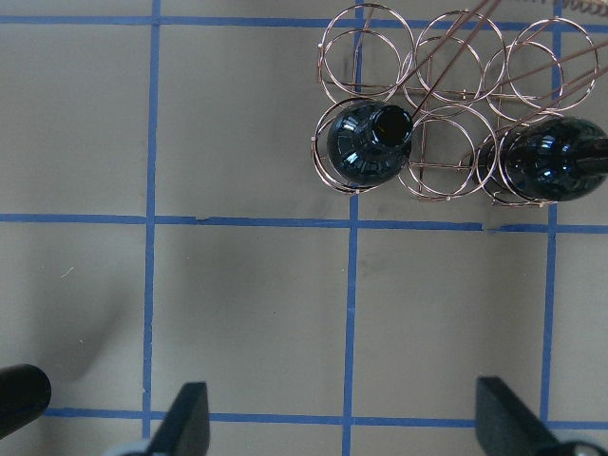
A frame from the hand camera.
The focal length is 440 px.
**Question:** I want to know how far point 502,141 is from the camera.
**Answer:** 41.9 cm

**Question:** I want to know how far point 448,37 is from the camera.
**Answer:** 49.9 cm

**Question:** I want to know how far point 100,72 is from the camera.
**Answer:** 52.6 cm

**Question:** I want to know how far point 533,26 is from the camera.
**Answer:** 48.1 cm

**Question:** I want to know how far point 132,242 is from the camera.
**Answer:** 53.1 cm

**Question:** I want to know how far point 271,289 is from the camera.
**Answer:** 53.1 cm

